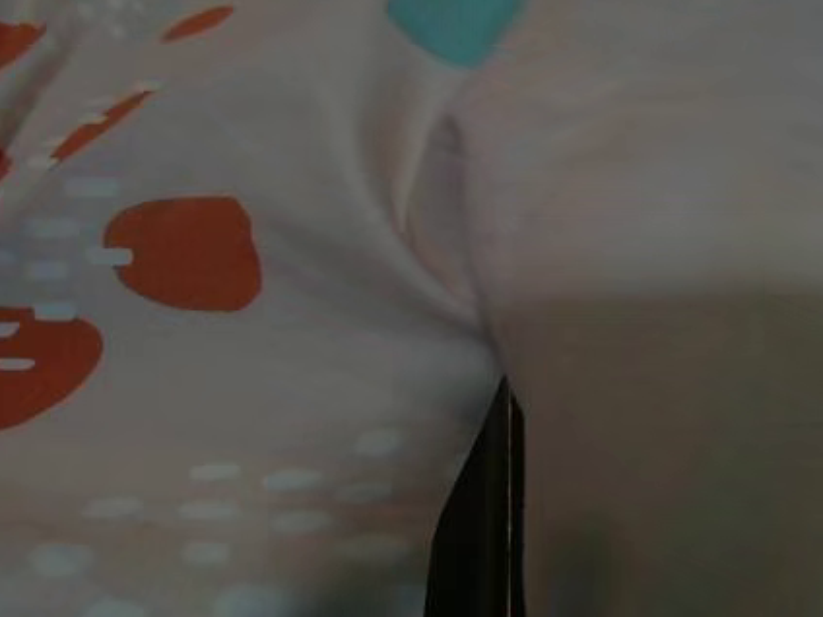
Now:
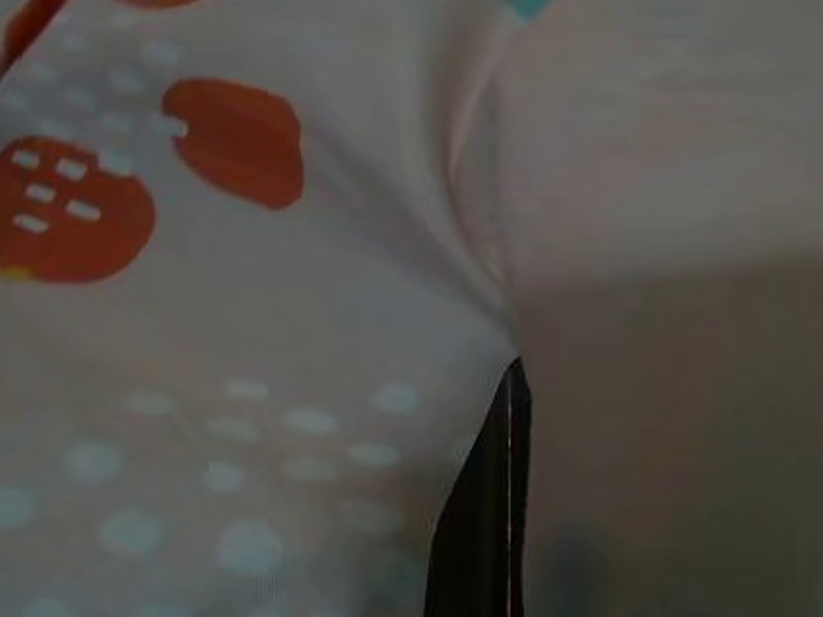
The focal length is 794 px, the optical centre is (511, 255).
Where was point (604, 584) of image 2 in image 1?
on the gripper
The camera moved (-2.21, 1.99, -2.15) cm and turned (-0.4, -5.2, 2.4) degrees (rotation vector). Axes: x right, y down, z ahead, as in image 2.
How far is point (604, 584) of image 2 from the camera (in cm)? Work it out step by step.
Match in image 1: it moves with the camera, so can't triangulate
Estimated depth ≈ 7.3 cm
